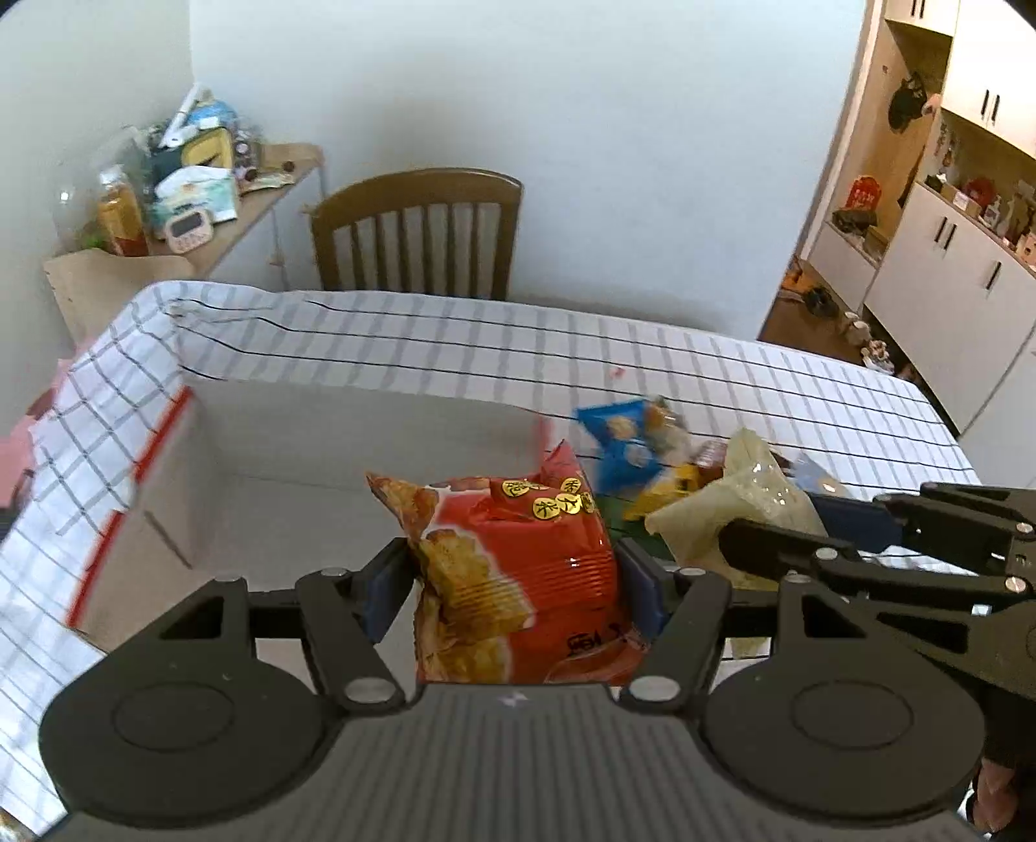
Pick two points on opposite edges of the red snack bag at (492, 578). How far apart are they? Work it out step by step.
Actual size ≈ 5.3 cm
Edge pixels: (421, 597), (610, 548)
Apparent size = √((610 - 421)² + (597 - 548)²) = 195 px
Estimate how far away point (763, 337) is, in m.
2.084
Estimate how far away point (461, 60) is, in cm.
82.4
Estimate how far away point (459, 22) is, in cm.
75.3
